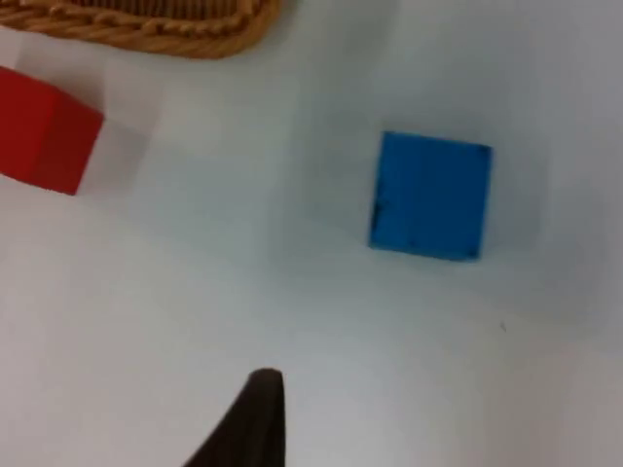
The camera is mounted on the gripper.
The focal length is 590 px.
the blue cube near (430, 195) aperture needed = 49 mm
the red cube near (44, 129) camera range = 281 mm
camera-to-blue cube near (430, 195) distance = 262 mm
